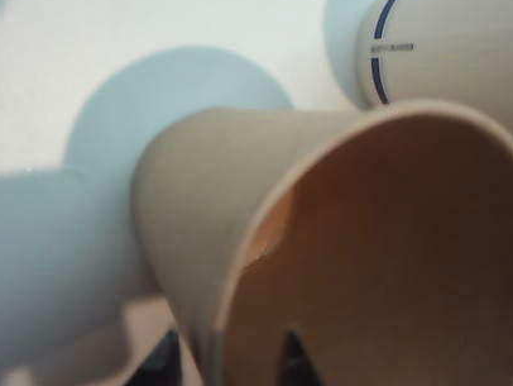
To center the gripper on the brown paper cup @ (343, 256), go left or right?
I'd say right.
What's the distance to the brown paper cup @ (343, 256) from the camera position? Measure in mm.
164 millimetres or so.
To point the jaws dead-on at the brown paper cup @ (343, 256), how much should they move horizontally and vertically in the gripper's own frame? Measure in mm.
Move the gripper 24 millimetres to the right and 33 millimetres down.
